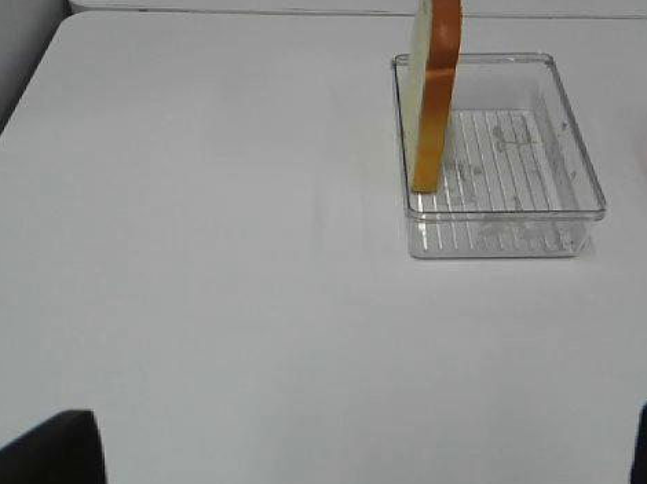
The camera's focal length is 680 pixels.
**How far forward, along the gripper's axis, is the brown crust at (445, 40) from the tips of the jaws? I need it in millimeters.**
363 mm

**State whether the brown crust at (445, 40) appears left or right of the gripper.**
right

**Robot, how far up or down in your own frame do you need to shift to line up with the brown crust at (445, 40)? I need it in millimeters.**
up 58 mm

